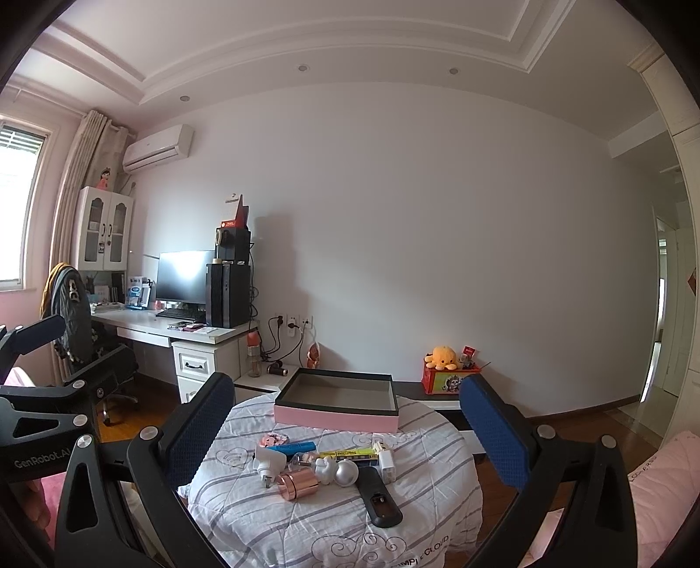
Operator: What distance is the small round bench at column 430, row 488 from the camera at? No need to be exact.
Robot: 0.35 metres.
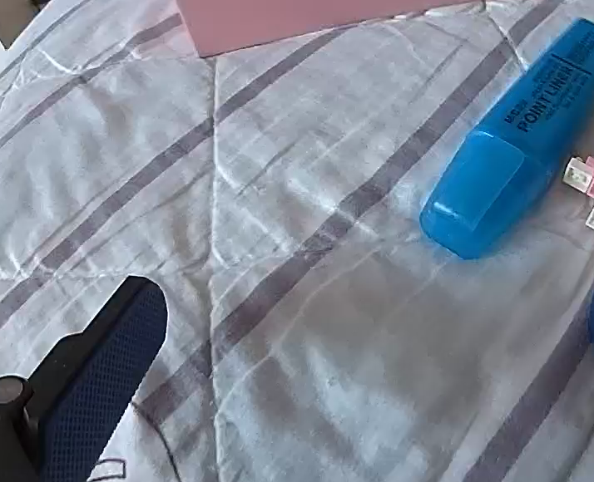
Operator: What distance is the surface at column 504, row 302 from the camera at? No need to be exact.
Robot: 0.11 metres.
